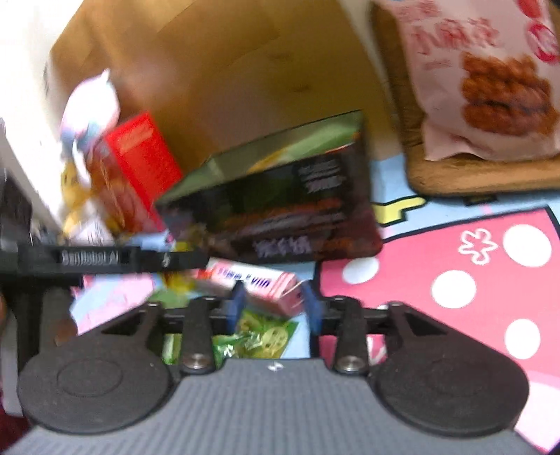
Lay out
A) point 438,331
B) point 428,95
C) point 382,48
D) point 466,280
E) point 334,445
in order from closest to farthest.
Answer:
1. point 334,445
2. point 438,331
3. point 466,280
4. point 428,95
5. point 382,48

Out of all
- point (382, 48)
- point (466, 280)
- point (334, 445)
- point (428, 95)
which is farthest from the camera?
point (382, 48)

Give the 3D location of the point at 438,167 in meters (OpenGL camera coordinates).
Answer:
(0.165, 0.057, -0.220)

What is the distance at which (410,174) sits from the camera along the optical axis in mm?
237

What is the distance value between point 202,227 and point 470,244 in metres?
0.227

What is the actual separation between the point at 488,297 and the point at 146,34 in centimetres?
55.4

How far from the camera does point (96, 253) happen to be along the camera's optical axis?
0.121 metres

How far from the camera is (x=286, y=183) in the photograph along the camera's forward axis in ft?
0.604

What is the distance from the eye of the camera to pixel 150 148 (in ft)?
1.310

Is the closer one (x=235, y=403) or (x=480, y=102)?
(x=235, y=403)

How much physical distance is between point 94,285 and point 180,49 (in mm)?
418

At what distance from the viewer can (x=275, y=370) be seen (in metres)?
0.055

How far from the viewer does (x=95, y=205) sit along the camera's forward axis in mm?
493

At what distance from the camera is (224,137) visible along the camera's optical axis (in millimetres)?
422

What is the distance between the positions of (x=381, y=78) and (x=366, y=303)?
28.9 cm

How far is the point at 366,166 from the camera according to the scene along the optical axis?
0.179 m

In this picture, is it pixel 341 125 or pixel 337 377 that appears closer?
pixel 337 377

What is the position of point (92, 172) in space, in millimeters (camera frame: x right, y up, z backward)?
(-352, 101, -415)

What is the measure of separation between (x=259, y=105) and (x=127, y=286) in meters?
0.321

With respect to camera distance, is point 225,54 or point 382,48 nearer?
point 382,48

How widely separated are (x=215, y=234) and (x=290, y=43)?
0.259 meters

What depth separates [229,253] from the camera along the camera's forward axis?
25.0cm

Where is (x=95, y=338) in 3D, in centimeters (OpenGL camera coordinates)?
(-5.0, -3.2, -5.6)
